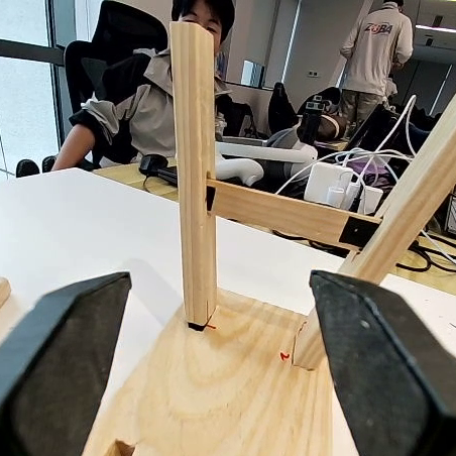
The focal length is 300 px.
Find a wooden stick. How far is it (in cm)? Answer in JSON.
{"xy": [193, 49], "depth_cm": 19.1}
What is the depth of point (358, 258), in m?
0.207
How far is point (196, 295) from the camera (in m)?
0.240
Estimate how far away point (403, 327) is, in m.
0.064
